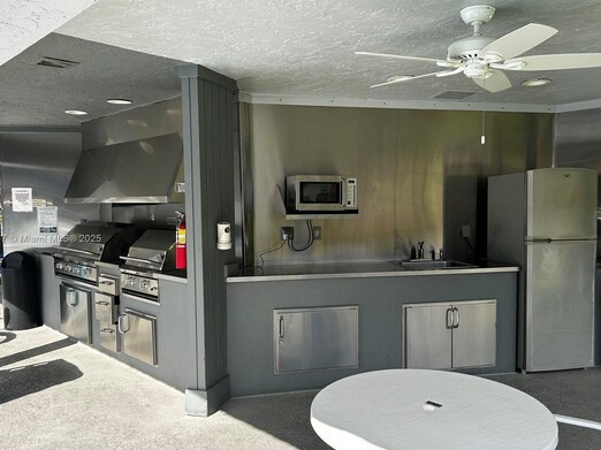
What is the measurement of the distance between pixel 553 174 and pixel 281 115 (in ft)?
8.16

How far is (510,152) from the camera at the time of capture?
5.13 m

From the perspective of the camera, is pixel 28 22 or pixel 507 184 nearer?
pixel 28 22

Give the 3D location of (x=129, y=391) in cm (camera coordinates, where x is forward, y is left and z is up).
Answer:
(393, 135, -133)

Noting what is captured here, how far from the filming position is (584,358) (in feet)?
13.9

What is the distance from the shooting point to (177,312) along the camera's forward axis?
379cm

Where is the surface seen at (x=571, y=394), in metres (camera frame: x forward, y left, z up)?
(3.71, -2.11, -1.32)

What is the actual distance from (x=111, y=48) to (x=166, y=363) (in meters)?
2.36

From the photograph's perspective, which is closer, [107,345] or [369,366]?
[369,366]

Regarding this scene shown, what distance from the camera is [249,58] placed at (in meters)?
3.36

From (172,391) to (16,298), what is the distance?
3.01 meters

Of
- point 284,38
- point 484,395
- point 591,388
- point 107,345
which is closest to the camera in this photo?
point 484,395

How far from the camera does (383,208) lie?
4912 mm

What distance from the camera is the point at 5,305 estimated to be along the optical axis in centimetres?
586

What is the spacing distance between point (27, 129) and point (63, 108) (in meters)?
1.41

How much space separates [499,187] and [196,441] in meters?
3.39

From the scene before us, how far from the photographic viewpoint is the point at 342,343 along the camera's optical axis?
392 centimetres

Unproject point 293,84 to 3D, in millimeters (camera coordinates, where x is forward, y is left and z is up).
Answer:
(4180, 60, 1178)

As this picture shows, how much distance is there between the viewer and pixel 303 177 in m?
4.38

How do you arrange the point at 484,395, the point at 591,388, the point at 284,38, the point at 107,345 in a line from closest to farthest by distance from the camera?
the point at 484,395 → the point at 284,38 → the point at 591,388 → the point at 107,345

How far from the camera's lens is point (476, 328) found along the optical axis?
13.6ft

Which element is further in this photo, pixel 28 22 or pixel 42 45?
pixel 42 45

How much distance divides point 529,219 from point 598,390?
4.84 ft
